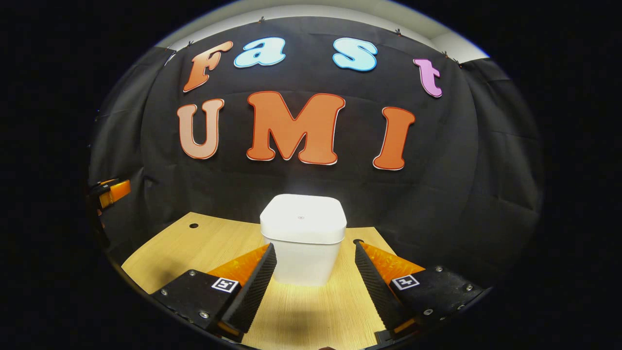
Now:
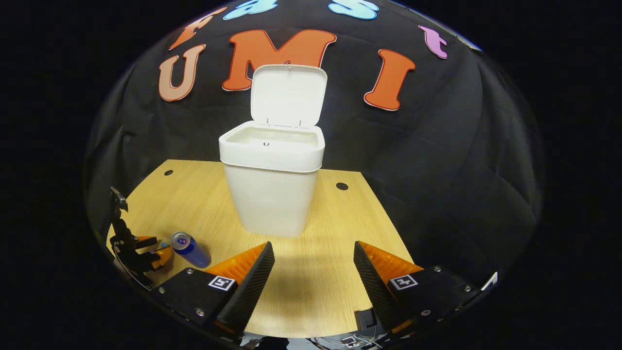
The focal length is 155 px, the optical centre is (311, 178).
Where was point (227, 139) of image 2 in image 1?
[264, 214]
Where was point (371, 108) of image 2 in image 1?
[380, 171]
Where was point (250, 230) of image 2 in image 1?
[281, 281]
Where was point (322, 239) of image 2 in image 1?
[344, 290]
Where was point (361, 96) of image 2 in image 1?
[370, 161]
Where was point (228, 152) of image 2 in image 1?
[268, 229]
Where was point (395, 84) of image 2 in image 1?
[399, 143]
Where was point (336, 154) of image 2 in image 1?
[352, 216]
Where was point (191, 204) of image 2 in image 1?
[220, 259]
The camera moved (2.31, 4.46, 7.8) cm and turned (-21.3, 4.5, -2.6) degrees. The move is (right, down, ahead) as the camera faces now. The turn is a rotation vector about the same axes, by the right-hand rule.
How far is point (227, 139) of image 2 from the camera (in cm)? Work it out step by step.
Match in image 1: (264, 214)
Lens distortion: too large to triangulate
Depth by eye ≈ 23.5 cm
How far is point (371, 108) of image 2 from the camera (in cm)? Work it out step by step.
Match in image 1: (380, 171)
Lens distortion: too large to triangulate
Depth by eye ≈ 47.3 cm
